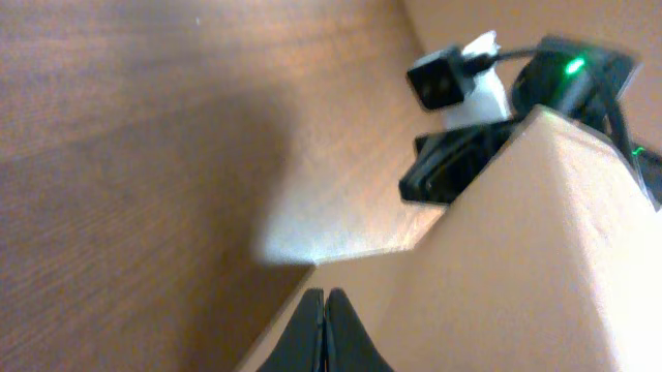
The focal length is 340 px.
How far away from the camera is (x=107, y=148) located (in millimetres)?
202

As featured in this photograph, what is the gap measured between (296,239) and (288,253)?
0.018 meters

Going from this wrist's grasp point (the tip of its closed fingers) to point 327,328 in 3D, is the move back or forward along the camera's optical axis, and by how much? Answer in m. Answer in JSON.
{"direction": "back", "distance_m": 0.021}

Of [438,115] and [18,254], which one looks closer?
[18,254]

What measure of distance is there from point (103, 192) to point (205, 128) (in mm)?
90

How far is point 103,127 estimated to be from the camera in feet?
0.667

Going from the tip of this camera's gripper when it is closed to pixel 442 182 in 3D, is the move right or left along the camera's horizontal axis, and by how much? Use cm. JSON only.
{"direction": "right", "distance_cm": 7.9}

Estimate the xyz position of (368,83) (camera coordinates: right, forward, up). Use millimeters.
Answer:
(57, 524, 162)

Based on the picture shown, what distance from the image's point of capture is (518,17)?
721mm

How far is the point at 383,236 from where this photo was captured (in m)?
0.437

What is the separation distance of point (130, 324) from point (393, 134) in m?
0.448

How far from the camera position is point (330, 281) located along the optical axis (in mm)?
269

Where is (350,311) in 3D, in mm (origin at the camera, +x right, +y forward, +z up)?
(4, 77, -29)

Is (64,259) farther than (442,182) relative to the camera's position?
No

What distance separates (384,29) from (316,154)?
0.403 m

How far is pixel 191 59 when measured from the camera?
0.269 m

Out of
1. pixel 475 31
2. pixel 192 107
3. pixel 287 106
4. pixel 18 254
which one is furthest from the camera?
pixel 475 31

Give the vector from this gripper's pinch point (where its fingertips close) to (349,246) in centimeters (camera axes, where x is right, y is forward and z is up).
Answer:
(1.9, 27.6, -3.2)

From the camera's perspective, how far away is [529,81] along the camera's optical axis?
0.939 ft

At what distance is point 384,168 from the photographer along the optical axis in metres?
0.490

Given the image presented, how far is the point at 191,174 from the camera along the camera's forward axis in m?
0.242

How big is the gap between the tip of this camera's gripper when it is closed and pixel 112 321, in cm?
15.2

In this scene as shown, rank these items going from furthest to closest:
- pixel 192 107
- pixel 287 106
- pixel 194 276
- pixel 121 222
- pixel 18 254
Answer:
pixel 287 106 → pixel 192 107 → pixel 194 276 → pixel 121 222 → pixel 18 254

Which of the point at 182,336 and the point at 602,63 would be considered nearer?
the point at 182,336

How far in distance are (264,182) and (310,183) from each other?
6.4 cm

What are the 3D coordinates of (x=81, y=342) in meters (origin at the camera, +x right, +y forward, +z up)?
(-0.128, 0.169, -0.079)

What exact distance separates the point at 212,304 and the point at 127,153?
4.47 inches
